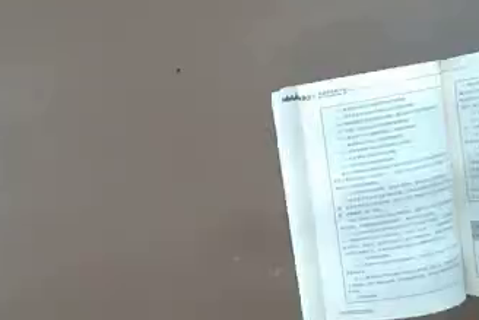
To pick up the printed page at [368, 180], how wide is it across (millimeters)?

About 158 mm

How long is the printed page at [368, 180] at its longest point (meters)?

About 0.236 m

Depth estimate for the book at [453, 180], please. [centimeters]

About 55.2 cm

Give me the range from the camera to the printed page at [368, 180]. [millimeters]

About 529 mm

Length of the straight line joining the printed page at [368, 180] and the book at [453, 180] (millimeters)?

About 95 mm

